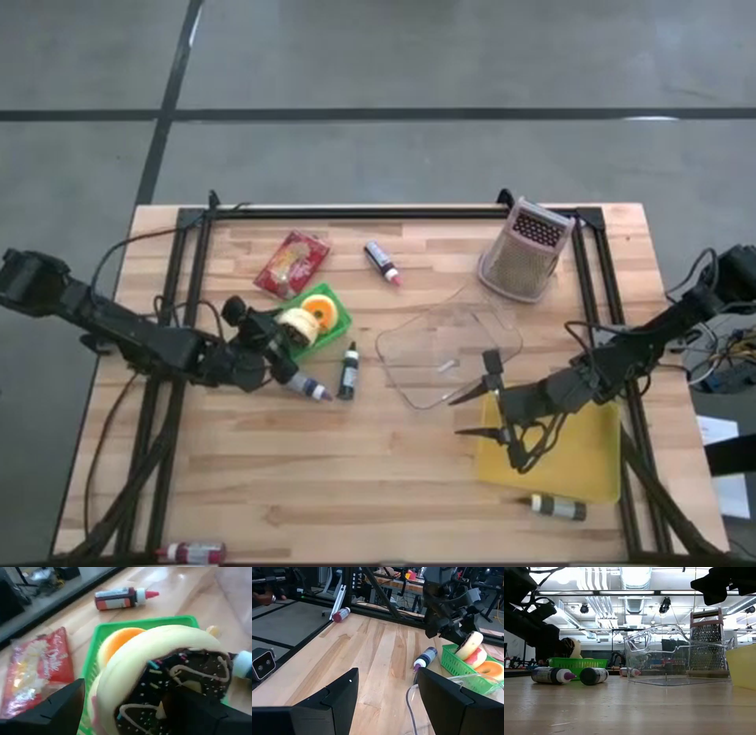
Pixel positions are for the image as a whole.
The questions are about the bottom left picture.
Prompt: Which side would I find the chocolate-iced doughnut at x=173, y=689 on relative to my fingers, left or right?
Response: right

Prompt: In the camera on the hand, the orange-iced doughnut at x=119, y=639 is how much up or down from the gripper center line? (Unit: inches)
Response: up 0.6 inches

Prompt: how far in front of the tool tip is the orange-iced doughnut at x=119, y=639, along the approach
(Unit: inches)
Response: 2.3 inches

